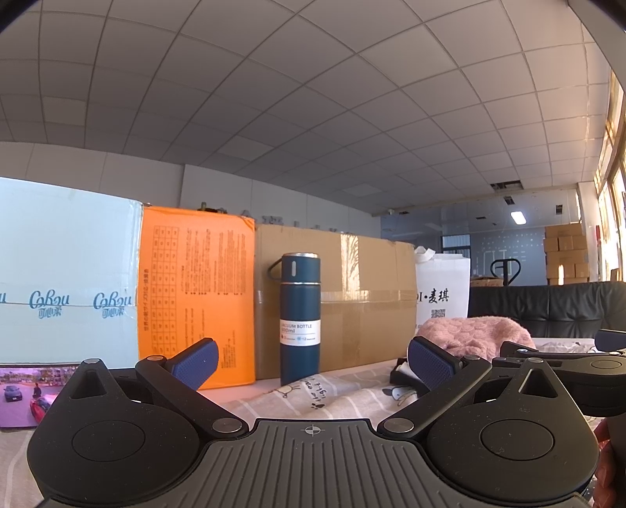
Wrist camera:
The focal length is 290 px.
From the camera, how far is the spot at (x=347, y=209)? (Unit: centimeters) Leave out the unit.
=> 568.2
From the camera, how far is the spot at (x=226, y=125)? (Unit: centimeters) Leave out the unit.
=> 281.1
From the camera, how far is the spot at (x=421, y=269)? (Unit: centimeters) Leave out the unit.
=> 74.9
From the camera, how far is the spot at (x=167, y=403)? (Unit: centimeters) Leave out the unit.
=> 6.9
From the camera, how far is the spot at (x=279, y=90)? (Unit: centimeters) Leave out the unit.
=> 225.0
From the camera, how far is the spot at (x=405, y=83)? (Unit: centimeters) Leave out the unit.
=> 203.9
